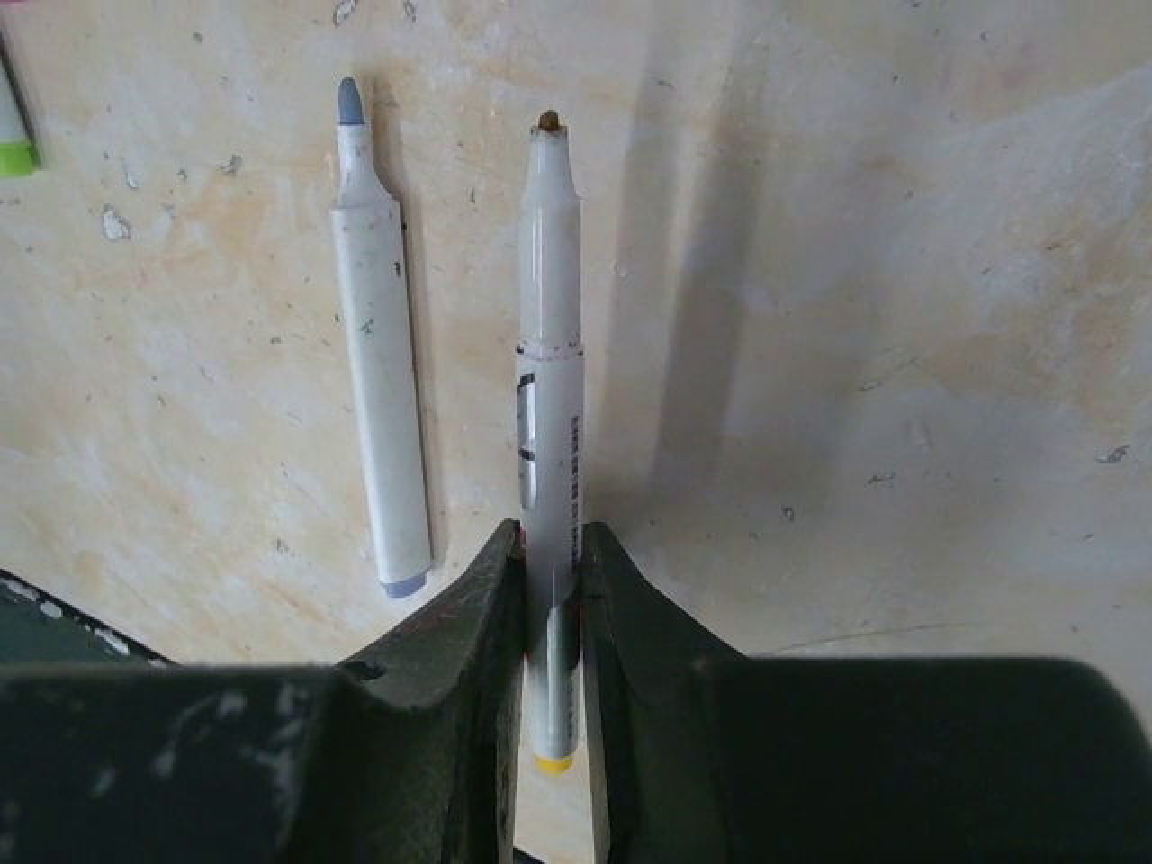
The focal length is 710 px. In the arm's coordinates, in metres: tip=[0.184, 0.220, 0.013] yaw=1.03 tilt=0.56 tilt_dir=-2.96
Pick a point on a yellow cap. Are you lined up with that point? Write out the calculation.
Yellow cap: at (553, 765)
Where the gripper would land: (566, 522)
Gap right in the picture ≈ 0.008 m
Gap up in the picture ≈ -0.039 m
Picture right, in the arm's axes = (cos(yaw), sin(yaw)) = (cos(1.03), sin(1.03)) = (0.515, 0.857)
Picture up, in the arm's axes = (-sin(yaw), cos(yaw)) = (-0.857, 0.515)
Move = gap right * picture right + gap up * picture up = 0.008 * (0.515, 0.857) + (-0.039) * (-0.857, 0.515) = (0.038, -0.013) m
New position = tip + move = (0.184, 0.220) + (0.038, -0.013) = (0.222, 0.207) m
Length of the move = sqrt(0.038^2 + (-0.013)^2) = 0.040 m
Lined up (within 0.02 m)? 0.040 >= 0.02, so no
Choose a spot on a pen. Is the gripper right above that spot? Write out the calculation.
Pen: at (549, 351)
Where the gripper would land: (566, 522)
Gap right in the picture ≈ 0.009 m, after correcting for the viewing angle (in raw pixels, the point is left of the landing spot)
Gap up in the picture ≈ 0.050 m
Picture right, in the arm's axes = (cos(yaw), sin(yaw)) = (cos(1.03), sin(1.03)) = (0.515, 0.857)
Picture up, in the arm's axes = (-sin(yaw), cos(yaw)) = (-0.857, 0.515)
Move = gap right * picture right + gap up * picture up = 0.009 * (0.515, 0.857) + 0.050 * (-0.857, 0.515) = (-0.038, 0.033) m
New position = tip + move = (0.184, 0.220) + (-0.038, 0.033) = (0.146, 0.253) m
Length of the move = sqrt((-0.038)^2 + 0.033^2) = 0.050 m
Lined up (within 0.02 m)? 0.050 >= 0.02, so no
